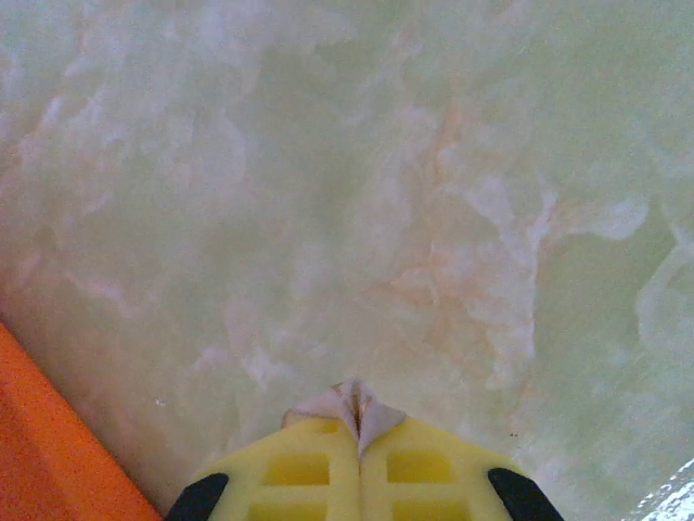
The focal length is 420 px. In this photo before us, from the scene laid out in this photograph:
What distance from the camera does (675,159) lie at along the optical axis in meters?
0.104

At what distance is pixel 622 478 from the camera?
112 mm

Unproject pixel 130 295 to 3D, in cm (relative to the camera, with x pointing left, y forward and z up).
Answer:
(8.8, 16.9, -1.4)

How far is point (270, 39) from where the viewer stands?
0.140m

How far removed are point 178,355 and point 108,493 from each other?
0.180 ft

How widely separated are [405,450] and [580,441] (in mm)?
72

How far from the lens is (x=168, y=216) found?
16.0 centimetres

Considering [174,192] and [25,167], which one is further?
[25,167]

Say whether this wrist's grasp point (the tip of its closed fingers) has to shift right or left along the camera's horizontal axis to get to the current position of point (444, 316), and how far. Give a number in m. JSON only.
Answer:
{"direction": "right", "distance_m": 0.026}

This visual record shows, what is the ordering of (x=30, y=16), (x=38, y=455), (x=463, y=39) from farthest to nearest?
(x=30, y=16) > (x=38, y=455) > (x=463, y=39)

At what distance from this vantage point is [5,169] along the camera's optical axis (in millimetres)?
190

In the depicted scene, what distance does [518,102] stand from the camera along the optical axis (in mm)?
115

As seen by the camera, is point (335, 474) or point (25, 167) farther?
point (25, 167)

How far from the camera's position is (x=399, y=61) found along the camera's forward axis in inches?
4.96

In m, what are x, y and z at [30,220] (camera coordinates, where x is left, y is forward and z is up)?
(0.143, 0.187, 0.018)

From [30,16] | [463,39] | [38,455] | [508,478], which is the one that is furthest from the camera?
[30,16]

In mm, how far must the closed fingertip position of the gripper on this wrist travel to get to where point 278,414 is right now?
64

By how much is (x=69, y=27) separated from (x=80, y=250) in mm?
91

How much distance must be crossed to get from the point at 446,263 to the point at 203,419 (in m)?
0.109

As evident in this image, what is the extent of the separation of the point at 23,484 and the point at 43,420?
0.027 m

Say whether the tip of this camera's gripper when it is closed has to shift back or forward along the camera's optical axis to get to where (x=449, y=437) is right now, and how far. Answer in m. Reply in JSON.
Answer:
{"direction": "back", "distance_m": 0.018}

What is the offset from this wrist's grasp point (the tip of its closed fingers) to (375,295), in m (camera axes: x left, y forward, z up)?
(-0.006, 0.040, 0.026)

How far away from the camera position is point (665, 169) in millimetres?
105

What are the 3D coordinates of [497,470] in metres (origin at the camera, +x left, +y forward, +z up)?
(-0.022, 0.064, -0.032)

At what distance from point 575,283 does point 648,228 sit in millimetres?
22

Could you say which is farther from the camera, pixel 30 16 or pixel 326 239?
pixel 30 16

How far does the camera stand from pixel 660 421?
0.356 ft
